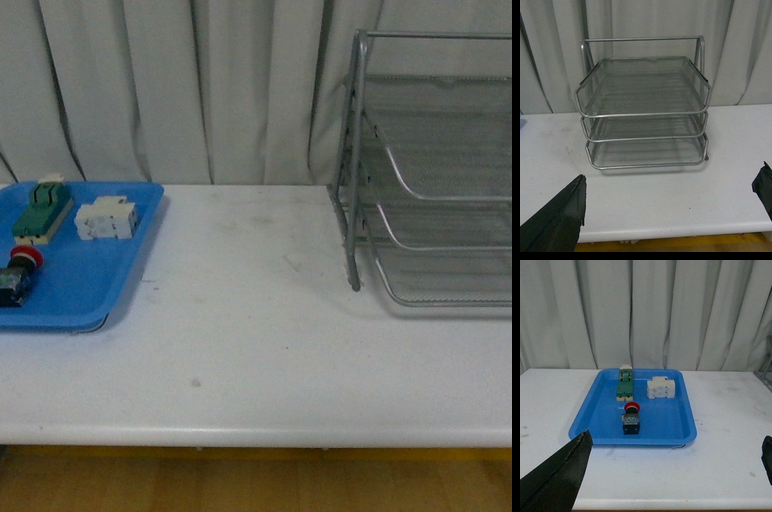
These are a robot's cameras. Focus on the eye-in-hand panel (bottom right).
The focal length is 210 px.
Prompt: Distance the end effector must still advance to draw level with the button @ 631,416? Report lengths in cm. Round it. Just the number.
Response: 29

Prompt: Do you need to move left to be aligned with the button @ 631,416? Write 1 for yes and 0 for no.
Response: 1

